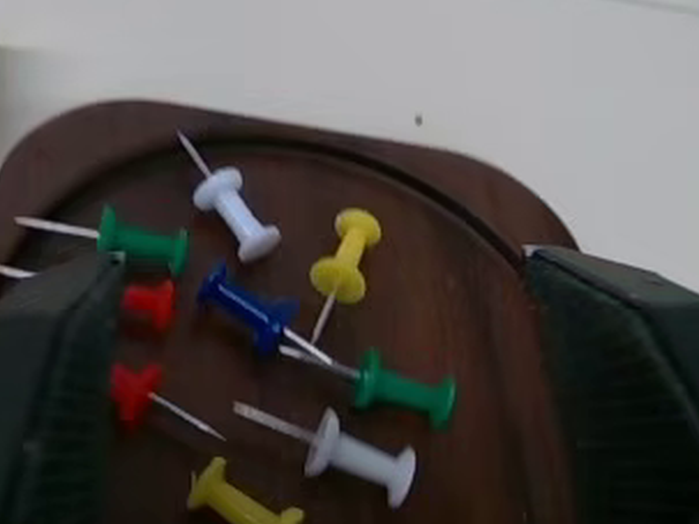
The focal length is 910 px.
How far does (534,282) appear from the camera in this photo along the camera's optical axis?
10.8 cm

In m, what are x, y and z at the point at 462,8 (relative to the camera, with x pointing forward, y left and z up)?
(0.202, -0.025, 0.056)

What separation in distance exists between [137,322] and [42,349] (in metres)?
0.057

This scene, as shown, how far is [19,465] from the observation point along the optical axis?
0.062 m

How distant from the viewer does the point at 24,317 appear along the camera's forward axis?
8.0 centimetres

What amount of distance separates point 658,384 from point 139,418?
7.3cm

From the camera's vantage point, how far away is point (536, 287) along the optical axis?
10.8 centimetres

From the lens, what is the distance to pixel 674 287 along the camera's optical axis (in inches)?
3.44

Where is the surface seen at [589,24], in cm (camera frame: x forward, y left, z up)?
(21.1, -5.4, 5.4)

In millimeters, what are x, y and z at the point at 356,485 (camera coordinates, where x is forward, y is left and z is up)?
(127, -1, -30)

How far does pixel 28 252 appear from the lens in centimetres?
12.5

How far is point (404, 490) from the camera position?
12.7 centimetres

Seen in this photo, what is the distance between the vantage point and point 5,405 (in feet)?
0.217

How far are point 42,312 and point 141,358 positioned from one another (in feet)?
0.155

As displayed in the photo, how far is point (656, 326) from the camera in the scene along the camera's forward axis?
78mm
